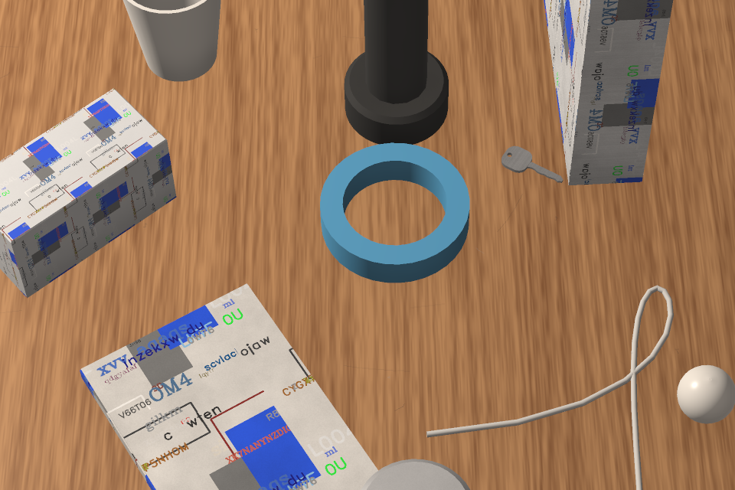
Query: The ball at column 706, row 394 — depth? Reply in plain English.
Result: 4.2 feet, roughly.
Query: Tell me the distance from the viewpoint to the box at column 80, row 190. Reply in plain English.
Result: Estimated at 4.4 feet.
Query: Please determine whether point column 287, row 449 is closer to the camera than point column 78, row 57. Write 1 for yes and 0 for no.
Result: 1
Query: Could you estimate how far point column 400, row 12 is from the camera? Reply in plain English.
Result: The depth is 4.5 feet.
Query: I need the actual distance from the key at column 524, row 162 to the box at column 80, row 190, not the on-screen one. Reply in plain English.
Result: I get 1.1 feet.
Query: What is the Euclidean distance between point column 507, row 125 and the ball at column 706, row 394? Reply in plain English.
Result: roughly 0.9 feet
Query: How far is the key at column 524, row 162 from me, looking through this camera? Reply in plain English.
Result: Estimated at 4.8 feet.
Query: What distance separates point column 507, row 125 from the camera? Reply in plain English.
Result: Somewhere near 4.8 feet.
